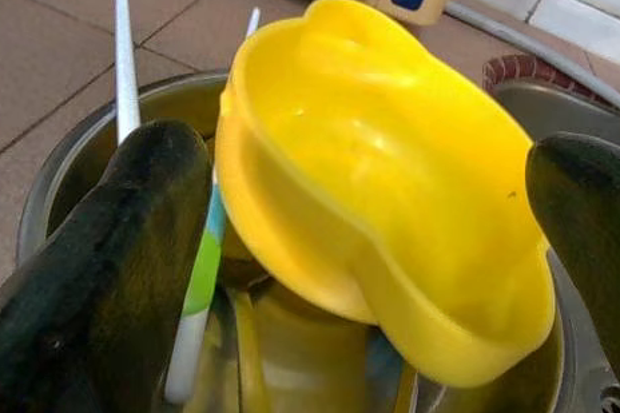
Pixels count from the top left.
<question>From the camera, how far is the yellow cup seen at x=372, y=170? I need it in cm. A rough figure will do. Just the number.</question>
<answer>19</answer>
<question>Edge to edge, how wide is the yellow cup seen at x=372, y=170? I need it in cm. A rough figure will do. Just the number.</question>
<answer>10</answer>
